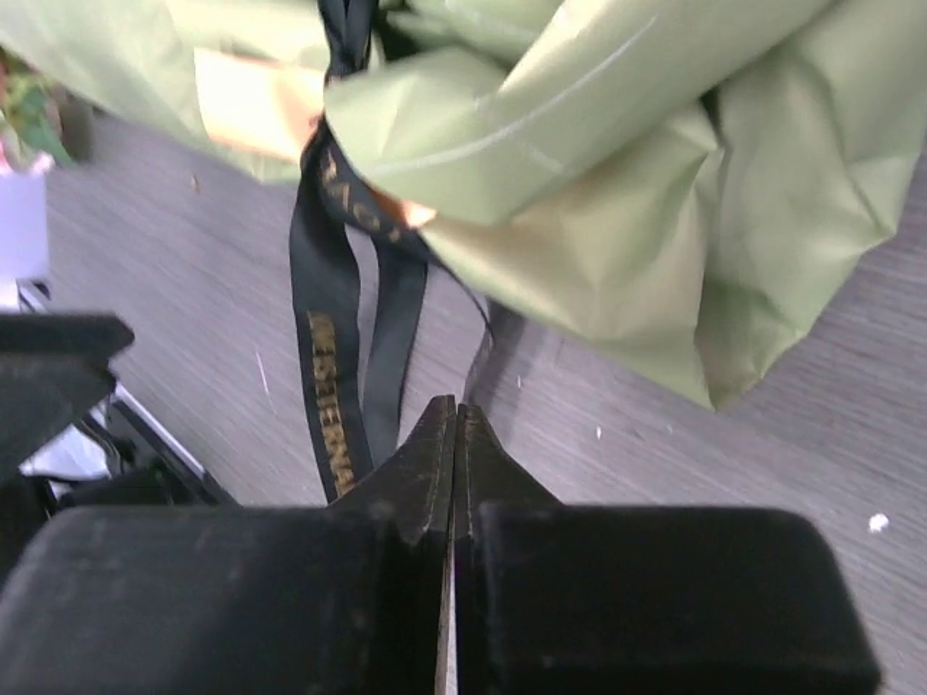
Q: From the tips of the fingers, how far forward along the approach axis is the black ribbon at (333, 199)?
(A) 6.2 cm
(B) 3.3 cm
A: A
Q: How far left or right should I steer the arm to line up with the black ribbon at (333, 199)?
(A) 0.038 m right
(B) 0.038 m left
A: B
